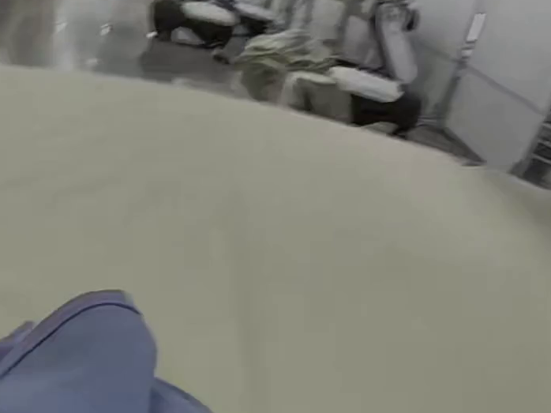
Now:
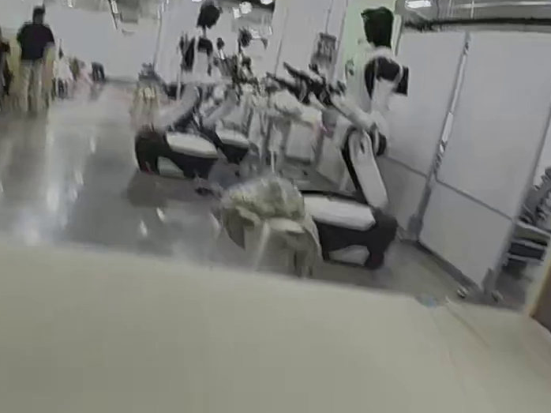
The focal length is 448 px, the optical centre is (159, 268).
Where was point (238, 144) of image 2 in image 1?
[259, 17]
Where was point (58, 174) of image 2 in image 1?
[69, 44]
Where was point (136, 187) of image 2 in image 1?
[151, 54]
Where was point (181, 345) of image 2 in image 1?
[203, 156]
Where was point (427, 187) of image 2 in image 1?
[454, 76]
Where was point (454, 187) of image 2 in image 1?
[484, 75]
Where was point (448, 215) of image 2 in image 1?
[476, 105]
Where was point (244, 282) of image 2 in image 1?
[271, 113]
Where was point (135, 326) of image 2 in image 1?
[150, 137]
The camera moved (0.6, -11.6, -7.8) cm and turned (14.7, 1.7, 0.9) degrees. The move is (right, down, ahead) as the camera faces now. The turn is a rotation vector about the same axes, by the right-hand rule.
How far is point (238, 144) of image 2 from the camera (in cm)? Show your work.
Same point in image 1: (259, 17)
Lens distortion: too large to triangulate
Estimated depth ~ 490.9 cm
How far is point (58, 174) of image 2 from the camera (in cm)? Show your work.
Same point in image 1: (69, 44)
Lens distortion: too large to triangulate
Estimated depth ~ 355.9 cm
